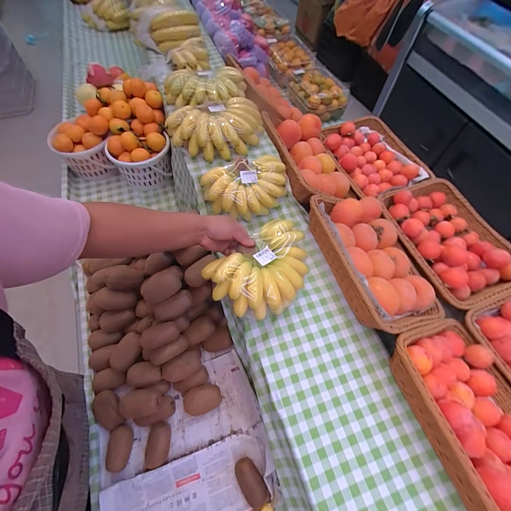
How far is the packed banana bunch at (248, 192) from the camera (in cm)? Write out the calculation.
Opposite edges: (199, 183), (286, 183)
Actual size ≈ 20.4 cm
Size in pixels = 286 - 199 = 87 px
Focal length ≈ 270 px
Depth = focal length · actual size / size in pixels = 270 · 20.4 / 87 = 63.3 cm
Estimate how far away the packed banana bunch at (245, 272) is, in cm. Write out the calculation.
Opposite edges: (213, 299), (303, 236)
Actual size ≈ 21.5 cm
Size in pixels = √((303 - 213)² + (299 - 236)²) = 110 px
Depth = focal length · actual size / size in pixels = 270 · 21.5 / 110 = 52.8 cm
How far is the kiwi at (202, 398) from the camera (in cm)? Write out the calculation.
Opposite edges: (183, 406), (221, 393)
Actual size ≈ 8.7 cm
Size in pixels = √((221 - 183)² + (406 - 393)²) = 40 px
Depth = focal length · actual size / size in pixels = 270 · 8.7 / 40 = 58.7 cm
